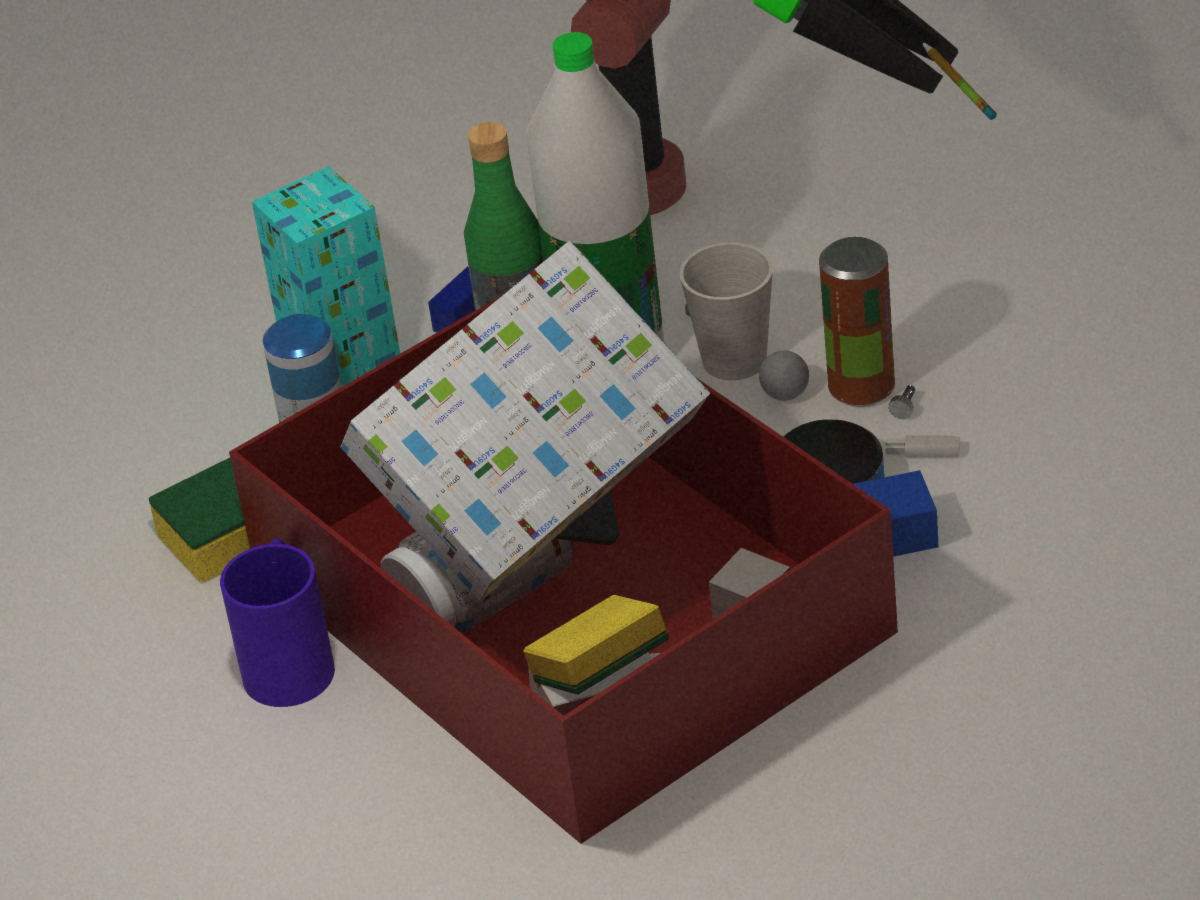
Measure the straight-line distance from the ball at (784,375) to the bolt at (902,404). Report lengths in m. 0.10 meters
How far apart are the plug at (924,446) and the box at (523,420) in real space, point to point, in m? 0.37 meters
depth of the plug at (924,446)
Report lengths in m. 2.67 meters
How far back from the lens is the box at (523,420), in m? 2.46 meters
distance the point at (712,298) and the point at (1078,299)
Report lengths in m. 0.32 meters
